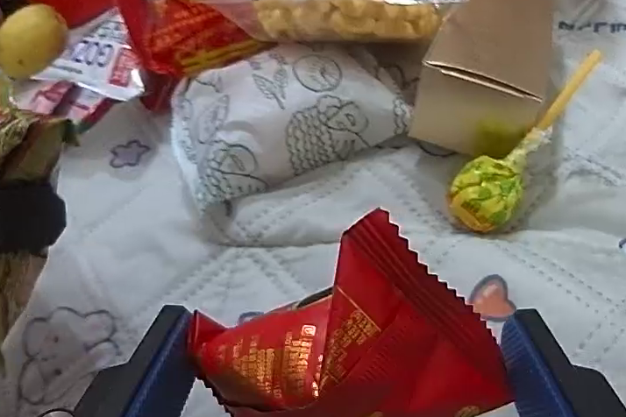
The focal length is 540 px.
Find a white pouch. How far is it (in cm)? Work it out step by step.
Position in the image: (293, 115)
Edge pixels: (175, 157), (388, 71)
Span in pixels = sqrt((388 - 175)^2 + (157 - 71)^2) = 230 px
True span ≈ 9.6 cm
Distance = focal length * true span / span in pixels = 540 * 9.6 / 230 = 22.5 cm
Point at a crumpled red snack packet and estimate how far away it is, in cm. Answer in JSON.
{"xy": [354, 351], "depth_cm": 9.2}
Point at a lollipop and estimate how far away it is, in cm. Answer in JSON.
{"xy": [486, 189], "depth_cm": 17.8}
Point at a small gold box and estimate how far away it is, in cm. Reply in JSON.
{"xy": [486, 62], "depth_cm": 18.7}
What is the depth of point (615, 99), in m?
0.220
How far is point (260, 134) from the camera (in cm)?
20.4
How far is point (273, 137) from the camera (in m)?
0.205
